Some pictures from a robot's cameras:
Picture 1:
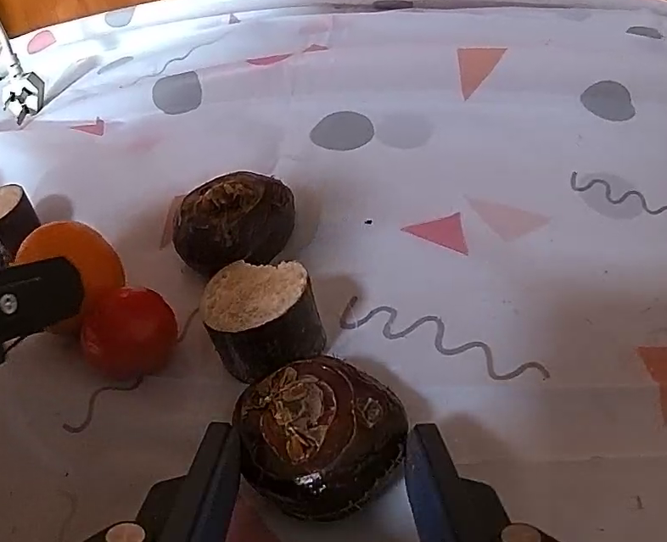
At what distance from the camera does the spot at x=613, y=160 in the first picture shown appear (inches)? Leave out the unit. 8.3
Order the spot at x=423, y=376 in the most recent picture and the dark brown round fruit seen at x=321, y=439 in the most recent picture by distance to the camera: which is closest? dark brown round fruit seen at x=321, y=439 in the most recent picture
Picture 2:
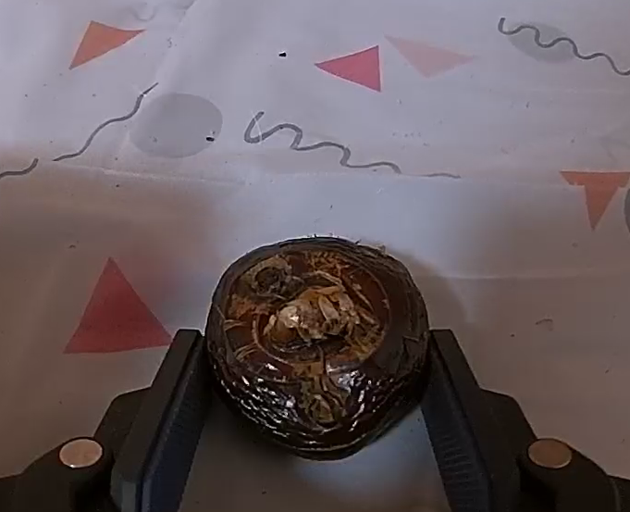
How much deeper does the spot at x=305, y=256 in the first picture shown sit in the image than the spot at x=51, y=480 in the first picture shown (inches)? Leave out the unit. 2.4
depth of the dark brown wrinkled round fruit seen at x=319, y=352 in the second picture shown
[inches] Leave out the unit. 4.1
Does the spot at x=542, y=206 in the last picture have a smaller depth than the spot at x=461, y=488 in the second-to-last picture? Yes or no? no
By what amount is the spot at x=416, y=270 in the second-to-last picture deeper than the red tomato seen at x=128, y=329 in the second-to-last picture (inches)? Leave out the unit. 1.2
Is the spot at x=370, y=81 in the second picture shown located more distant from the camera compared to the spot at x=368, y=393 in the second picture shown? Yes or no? yes
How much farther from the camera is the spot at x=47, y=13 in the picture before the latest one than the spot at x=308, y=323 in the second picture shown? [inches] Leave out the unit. 12.0
